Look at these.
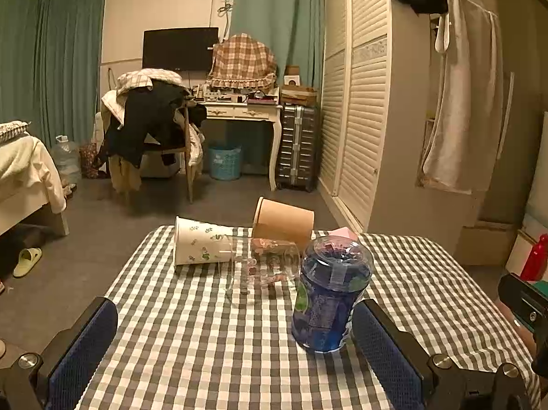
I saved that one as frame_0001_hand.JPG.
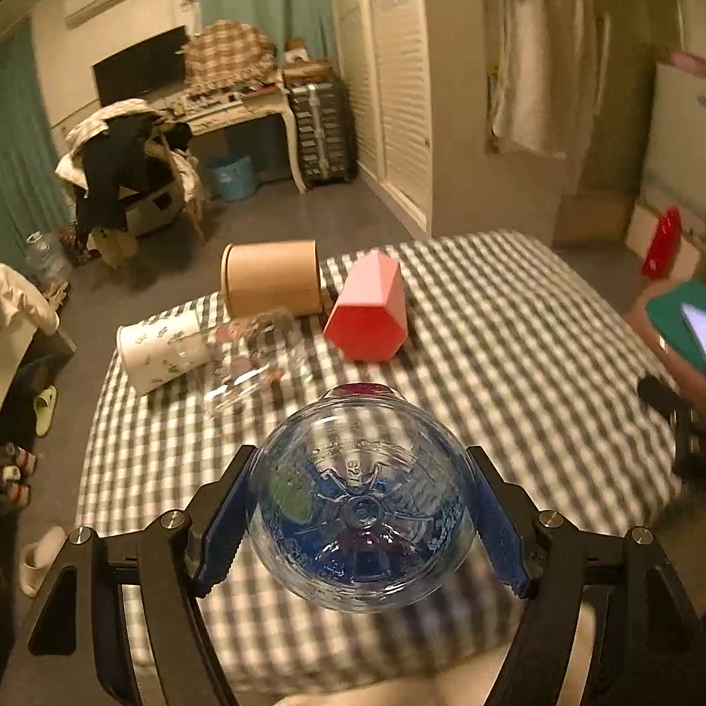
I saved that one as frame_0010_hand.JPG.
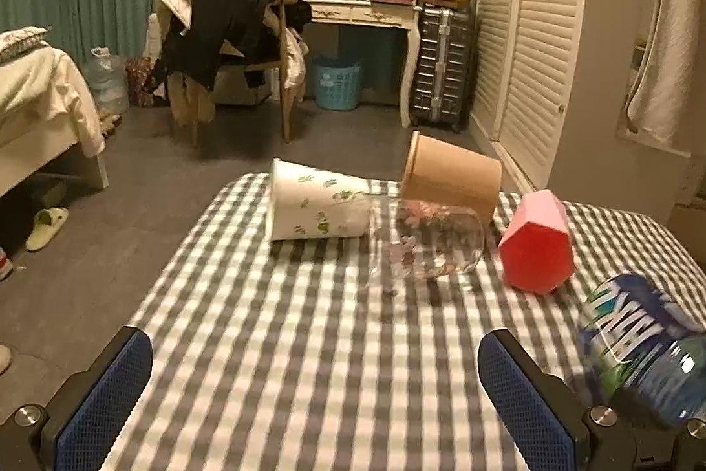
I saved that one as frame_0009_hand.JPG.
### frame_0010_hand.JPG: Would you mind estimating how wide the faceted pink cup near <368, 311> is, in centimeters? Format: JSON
{"result_cm": 5.9}

